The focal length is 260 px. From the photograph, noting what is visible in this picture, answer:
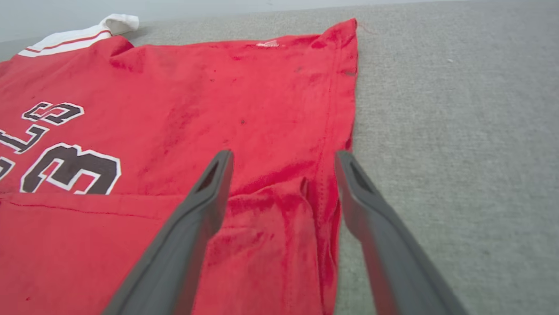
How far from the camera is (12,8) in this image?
20.41 inches

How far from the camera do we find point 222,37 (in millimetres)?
268

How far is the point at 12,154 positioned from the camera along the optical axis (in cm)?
19.8

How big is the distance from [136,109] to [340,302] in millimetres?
197

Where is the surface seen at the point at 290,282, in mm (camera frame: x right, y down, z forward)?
(5, 55, 117)

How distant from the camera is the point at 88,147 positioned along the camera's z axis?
0.620ft

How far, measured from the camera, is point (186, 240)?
0.234 ft

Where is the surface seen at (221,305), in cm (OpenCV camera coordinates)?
(-2.6, 6.5, 11.8)

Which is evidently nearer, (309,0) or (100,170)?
(100,170)

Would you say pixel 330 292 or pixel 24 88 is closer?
pixel 330 292

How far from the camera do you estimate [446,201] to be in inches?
5.22

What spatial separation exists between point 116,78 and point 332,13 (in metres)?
0.233

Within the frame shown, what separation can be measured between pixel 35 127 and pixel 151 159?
0.422 feet

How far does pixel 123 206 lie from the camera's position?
152mm

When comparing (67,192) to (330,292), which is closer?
(330,292)

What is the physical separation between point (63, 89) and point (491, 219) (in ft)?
1.140

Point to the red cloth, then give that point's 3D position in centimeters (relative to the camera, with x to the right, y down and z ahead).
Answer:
(272, 113), at (-0.5, -3.2, 18.2)

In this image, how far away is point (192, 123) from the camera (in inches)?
7.38
